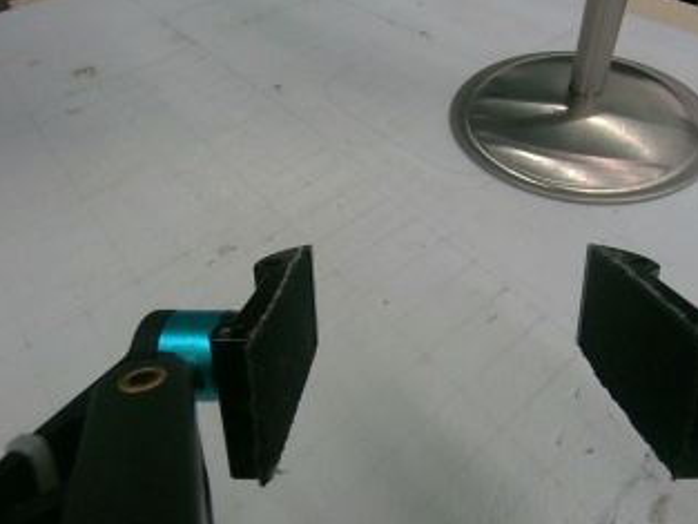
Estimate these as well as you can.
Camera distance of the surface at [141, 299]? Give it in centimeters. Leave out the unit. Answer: 22.3
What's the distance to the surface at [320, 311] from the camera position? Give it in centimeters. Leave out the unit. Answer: 20.5
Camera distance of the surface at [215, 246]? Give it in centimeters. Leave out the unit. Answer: 23.9
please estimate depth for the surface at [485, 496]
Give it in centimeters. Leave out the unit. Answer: 14.9
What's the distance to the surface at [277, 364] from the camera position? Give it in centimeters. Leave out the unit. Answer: 8.1
